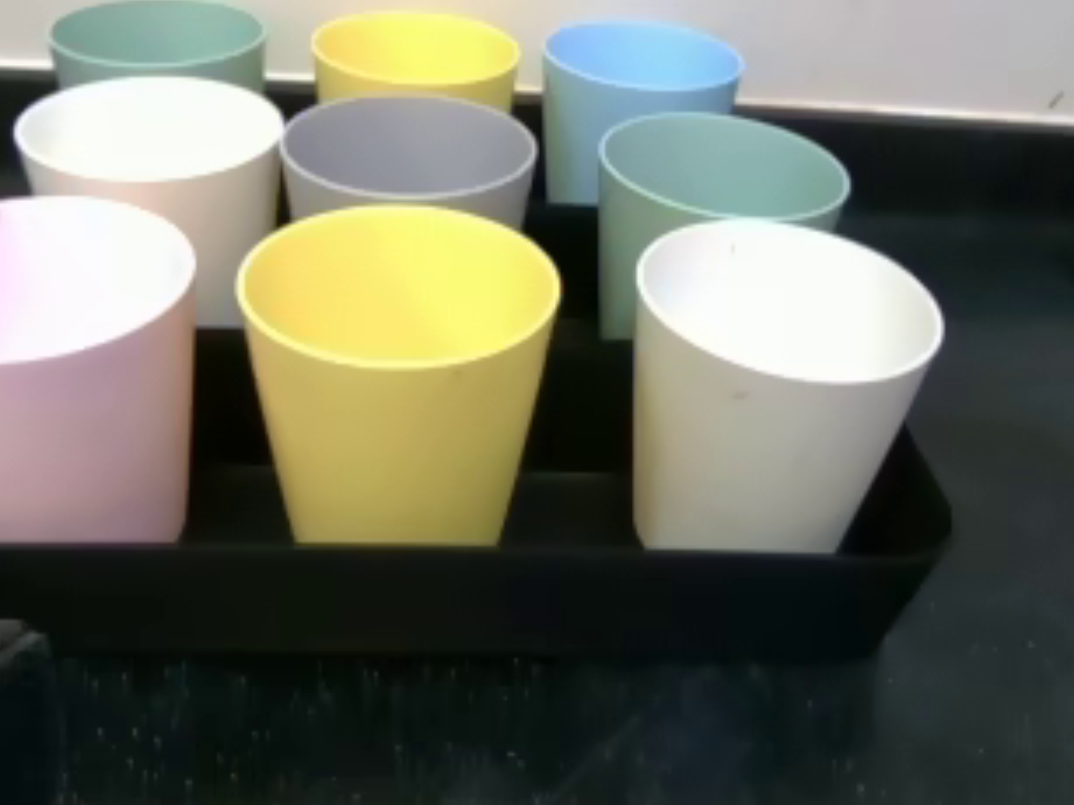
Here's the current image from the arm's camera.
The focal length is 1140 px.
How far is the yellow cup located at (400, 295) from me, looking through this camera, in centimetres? 29.5 cm from the camera.
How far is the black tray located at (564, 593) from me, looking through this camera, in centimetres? 27.2 cm from the camera.
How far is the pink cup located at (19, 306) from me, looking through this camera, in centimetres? 28.8 cm from the camera.
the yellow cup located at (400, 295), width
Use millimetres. My estimate is 63 mm.
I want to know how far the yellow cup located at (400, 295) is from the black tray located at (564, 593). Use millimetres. Roughly 87 mm in a straight line.
